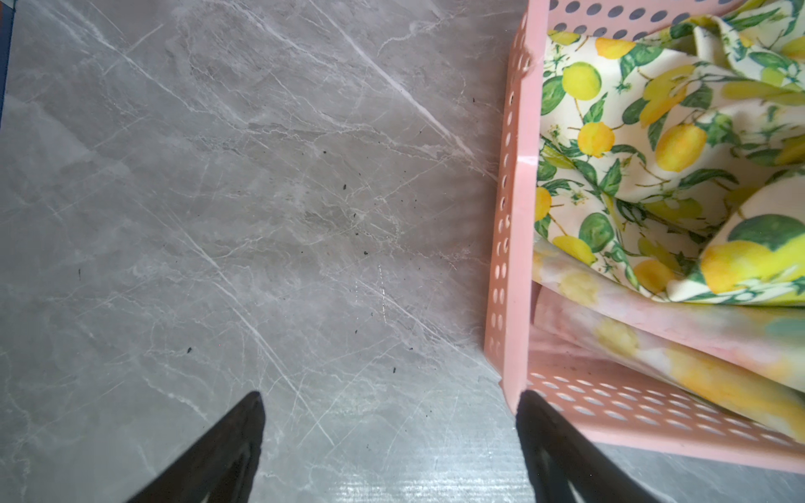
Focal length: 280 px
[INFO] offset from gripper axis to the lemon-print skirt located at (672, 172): right by 18.6 centimetres, up by 4.5 centimetres
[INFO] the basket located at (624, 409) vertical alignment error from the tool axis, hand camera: down by 5.6 centimetres
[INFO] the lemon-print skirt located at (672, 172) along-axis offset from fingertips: 12.6 centimetres
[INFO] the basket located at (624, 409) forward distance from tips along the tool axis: 3.8 centimetres
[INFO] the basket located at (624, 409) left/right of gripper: right
